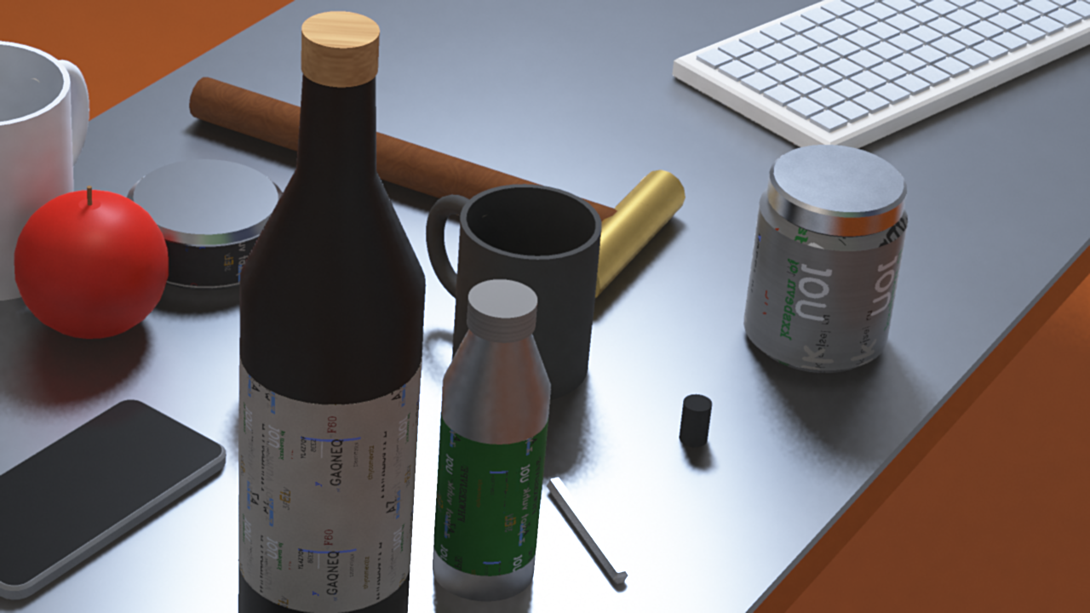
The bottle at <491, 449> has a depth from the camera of 1.15 m.
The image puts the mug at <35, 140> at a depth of 1.34 m.
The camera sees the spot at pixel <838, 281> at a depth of 1.33 m.
